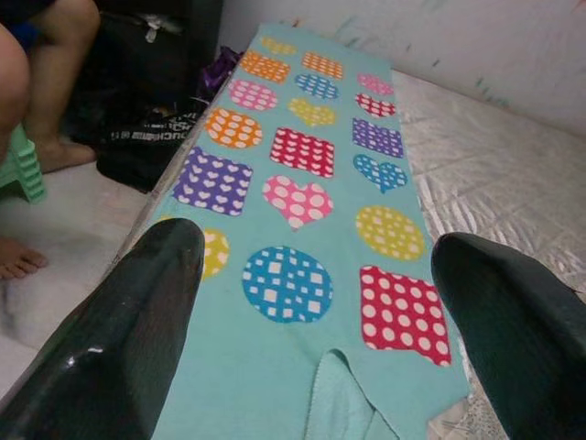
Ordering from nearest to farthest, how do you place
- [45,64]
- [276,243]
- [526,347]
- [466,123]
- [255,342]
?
[526,347], [255,342], [276,243], [45,64], [466,123]

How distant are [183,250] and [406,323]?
19.63 inches

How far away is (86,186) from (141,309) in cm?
116.0

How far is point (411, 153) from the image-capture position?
2.994 feet

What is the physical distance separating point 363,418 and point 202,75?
1.096m

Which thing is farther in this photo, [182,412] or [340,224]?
[340,224]

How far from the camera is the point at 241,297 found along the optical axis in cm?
47.9

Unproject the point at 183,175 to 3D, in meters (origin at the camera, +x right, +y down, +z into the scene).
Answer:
(-0.184, -0.073, 0.609)

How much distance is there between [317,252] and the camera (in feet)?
1.899

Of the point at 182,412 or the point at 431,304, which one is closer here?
the point at 182,412

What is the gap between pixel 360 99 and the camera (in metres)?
1.041

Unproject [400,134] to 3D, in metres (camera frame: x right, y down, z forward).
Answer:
(0.270, -0.224, 0.971)

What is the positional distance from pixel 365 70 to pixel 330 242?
2.715 ft

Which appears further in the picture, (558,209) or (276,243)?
(558,209)

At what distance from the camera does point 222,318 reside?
0.451 metres

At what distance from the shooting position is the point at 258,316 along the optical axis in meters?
0.466

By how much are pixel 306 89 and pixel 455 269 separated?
3.146ft

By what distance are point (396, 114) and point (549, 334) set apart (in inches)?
42.47

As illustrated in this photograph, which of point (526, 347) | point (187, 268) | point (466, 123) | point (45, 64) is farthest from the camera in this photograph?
point (466, 123)

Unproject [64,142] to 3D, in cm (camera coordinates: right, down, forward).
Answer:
(-68.7, -23.1, 110.3)

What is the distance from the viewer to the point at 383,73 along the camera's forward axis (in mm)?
1248

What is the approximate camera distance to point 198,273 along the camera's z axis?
0.096 m

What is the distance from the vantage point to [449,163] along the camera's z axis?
0.937m
